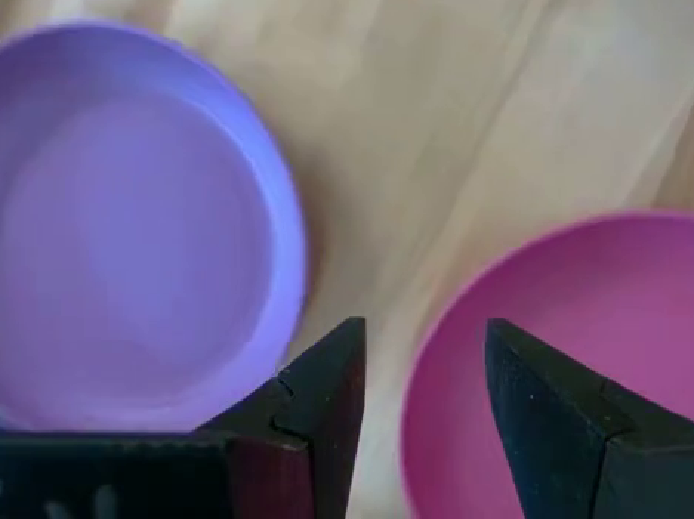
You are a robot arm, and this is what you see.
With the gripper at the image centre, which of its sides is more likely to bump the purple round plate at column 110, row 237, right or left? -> left
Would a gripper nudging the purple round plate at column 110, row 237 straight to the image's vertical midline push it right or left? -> right
